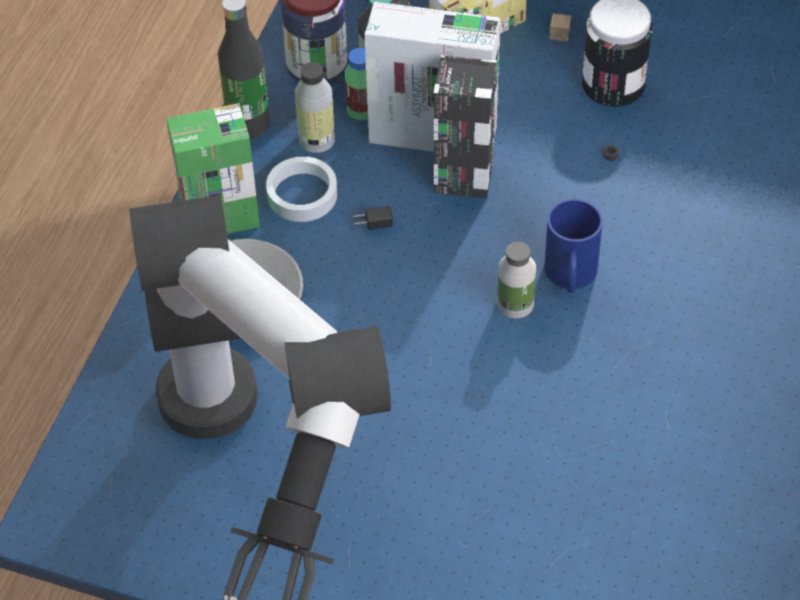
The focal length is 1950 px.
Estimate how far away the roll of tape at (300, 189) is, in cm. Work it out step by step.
Real size ≈ 9.2 cm
Edge pixels: (267, 189), (336, 189)
Size in the image = 336 − 267 = 69 px
Distance = focal length × real size ÷ size in the image = 1950 × 9.2 ÷ 69 = 260.0 cm
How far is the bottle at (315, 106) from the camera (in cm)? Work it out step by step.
Real size ≈ 4.8 cm
Edge pixels: (296, 108), (332, 106)
Size in the image = √((332 − 296)² + (108 − 106)²) = 36 px
Distance = focal length × real size ÷ size in the image = 1950 × 4.8 ÷ 36 = 260.0 cm
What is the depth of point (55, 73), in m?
3.852
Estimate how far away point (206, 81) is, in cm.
383.2
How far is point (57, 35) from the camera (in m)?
3.915
